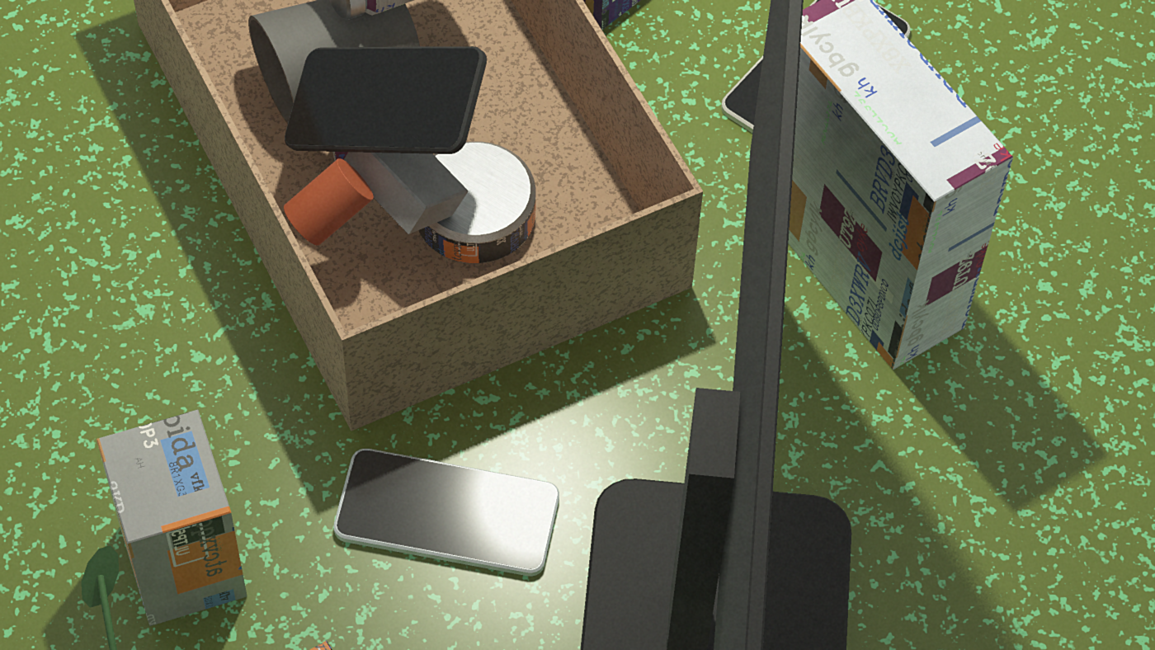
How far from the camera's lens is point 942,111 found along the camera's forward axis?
1.701 m

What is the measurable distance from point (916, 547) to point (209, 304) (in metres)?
0.511

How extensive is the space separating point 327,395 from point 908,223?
0.412m

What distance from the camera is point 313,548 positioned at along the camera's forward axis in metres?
1.766

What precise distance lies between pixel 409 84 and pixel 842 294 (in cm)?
33.2

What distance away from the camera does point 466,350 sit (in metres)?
1.797

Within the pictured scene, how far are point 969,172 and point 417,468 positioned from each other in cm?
41.4

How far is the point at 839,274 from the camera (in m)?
1.845

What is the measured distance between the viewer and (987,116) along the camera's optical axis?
6.423 ft

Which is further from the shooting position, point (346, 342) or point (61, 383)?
point (61, 383)

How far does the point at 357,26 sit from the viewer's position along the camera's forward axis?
1.889 metres

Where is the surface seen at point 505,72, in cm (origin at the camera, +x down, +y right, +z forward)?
(-18.4, -5.3, 196.4)

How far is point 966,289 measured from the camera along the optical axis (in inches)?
71.32

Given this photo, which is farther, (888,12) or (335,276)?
(888,12)

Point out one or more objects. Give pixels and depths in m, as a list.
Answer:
- can (485, 205): 1.862 m
- block (410, 186): 1.810 m

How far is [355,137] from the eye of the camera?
1.809 meters

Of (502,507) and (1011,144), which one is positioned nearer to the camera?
(502,507)

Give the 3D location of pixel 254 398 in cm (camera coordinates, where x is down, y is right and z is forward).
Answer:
(5.0, -21.9, 182.3)
